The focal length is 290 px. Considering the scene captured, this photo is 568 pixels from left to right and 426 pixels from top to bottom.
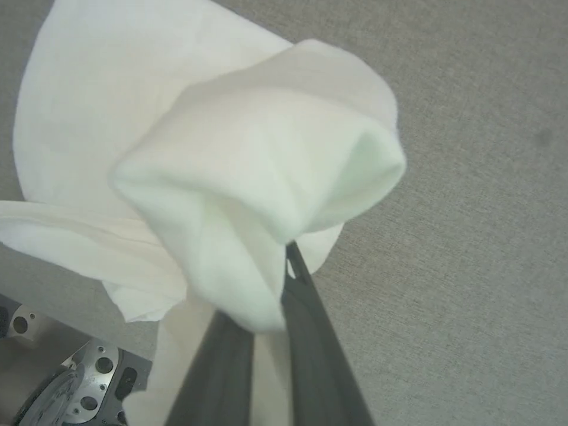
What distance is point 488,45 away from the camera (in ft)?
0.593

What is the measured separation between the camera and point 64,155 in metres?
0.178

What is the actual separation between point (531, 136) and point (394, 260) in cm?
11.2

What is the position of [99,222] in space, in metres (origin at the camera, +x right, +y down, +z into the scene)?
(-0.123, 0.006, 0.183)

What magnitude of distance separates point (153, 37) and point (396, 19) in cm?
14.7

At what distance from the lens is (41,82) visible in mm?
167

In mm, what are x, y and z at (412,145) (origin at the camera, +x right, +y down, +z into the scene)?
(77, -41, 183)

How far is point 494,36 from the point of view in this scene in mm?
181

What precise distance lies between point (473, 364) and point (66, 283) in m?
0.288

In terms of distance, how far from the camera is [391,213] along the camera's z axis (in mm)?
188

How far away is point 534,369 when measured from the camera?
20.2cm

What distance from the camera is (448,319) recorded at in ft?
0.640

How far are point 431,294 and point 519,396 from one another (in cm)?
10.1

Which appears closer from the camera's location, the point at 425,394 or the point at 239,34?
the point at 239,34

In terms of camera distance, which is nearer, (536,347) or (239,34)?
(239,34)

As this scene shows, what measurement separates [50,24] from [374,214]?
0.235 metres

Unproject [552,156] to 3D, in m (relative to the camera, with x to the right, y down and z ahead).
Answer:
(0.166, -0.035, 0.188)

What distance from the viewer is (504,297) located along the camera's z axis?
7.65 inches

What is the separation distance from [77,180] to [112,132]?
4.0 cm

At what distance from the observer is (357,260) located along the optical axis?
19.2 centimetres
